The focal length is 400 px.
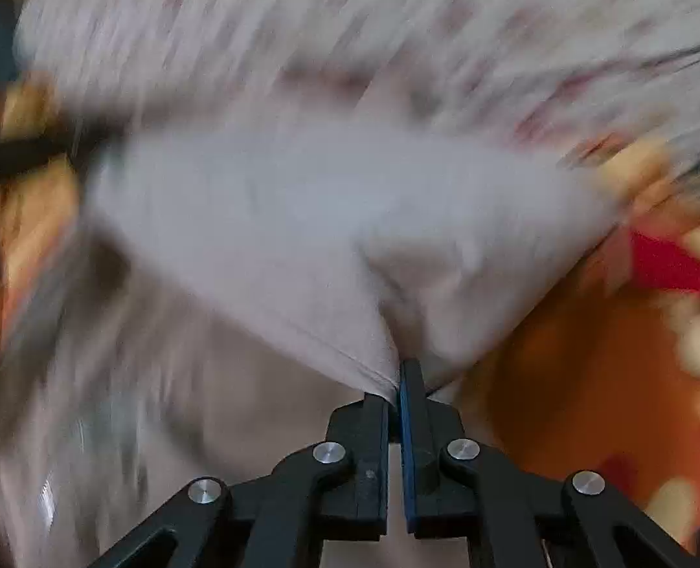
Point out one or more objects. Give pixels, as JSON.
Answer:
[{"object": "jacket", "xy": [314, 213]}]

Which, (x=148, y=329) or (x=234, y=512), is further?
(x=148, y=329)

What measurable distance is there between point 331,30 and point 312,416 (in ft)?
1.11

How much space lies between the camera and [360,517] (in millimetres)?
67

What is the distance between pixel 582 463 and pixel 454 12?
0.35m

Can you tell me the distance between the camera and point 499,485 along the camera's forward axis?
65 millimetres

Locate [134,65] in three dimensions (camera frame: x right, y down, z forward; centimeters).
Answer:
(-32.0, -30.9, 45.4)

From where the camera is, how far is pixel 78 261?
0.32 metres

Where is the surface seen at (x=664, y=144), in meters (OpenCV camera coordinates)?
(0.273, -0.121, 0.253)

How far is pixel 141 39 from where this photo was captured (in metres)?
0.43

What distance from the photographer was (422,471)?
0.248ft

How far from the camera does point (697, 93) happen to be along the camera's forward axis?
0.696 ft

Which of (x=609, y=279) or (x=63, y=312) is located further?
(x=63, y=312)

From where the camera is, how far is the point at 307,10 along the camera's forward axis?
1.089 feet

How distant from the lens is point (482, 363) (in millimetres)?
200

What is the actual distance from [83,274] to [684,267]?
470mm

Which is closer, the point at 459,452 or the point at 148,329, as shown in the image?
the point at 459,452

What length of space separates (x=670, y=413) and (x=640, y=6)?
0.32 meters
